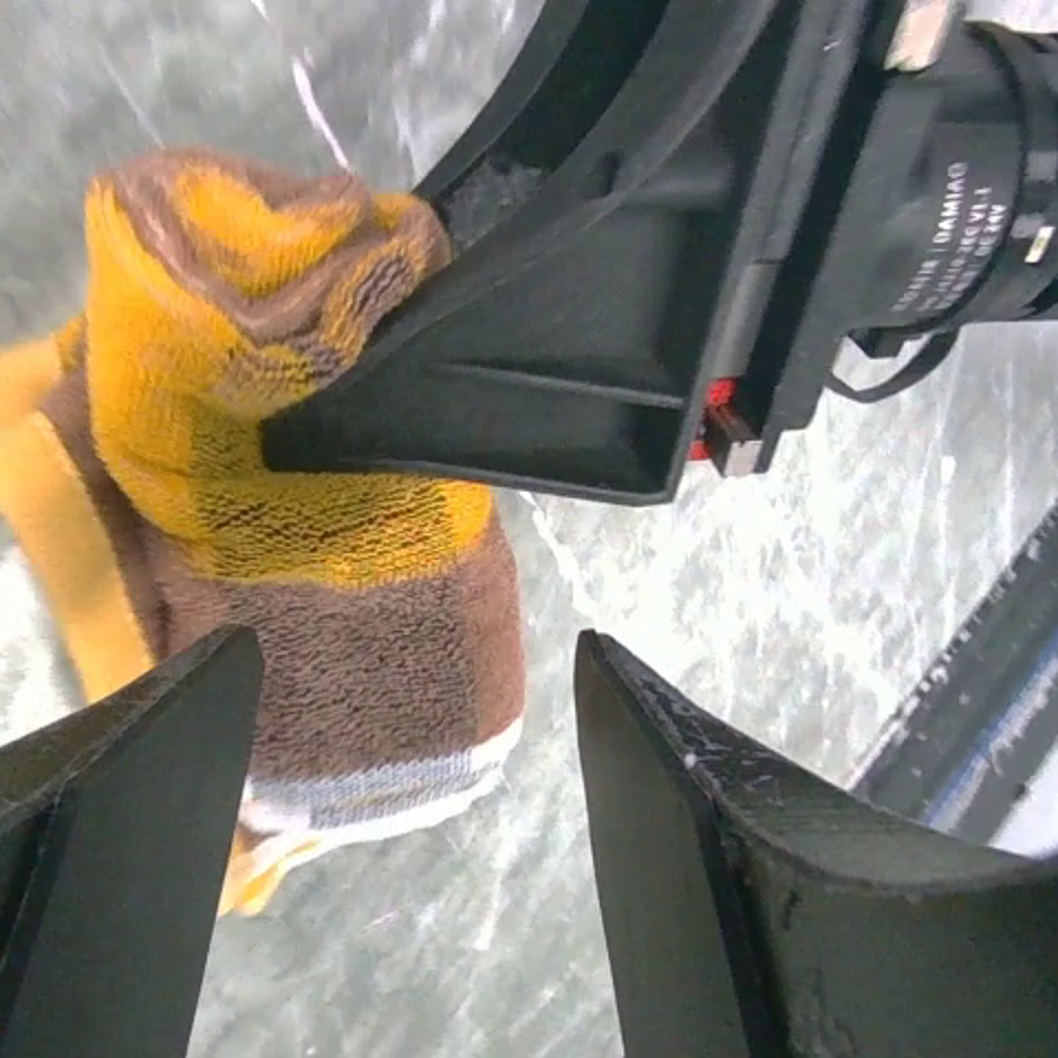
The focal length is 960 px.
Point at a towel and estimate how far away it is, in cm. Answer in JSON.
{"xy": [256, 263], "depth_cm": 15.9}
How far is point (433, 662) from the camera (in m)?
0.190
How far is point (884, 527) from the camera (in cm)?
36.2
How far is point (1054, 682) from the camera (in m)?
0.454
